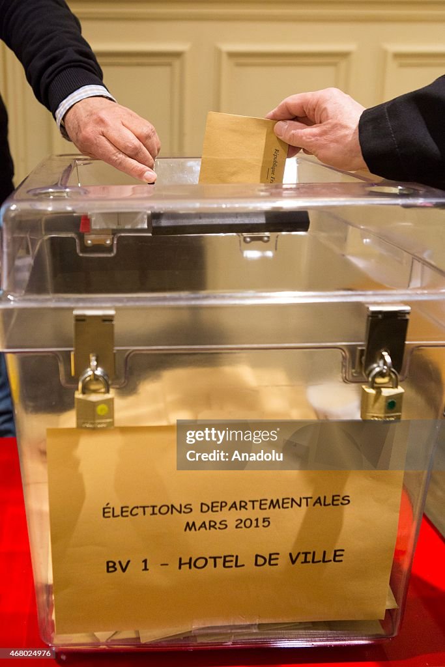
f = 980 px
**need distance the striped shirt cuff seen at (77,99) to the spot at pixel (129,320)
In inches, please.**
19.9 in

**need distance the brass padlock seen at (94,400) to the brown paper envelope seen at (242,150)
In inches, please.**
15.0 in

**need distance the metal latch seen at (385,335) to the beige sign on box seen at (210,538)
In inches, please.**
8.9 in

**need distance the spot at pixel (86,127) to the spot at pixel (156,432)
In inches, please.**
19.3 in

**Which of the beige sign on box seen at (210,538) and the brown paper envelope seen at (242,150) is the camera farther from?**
The brown paper envelope

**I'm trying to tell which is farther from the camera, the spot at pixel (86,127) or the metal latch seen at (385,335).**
The spot at pixel (86,127)

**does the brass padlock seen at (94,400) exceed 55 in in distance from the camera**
Nope

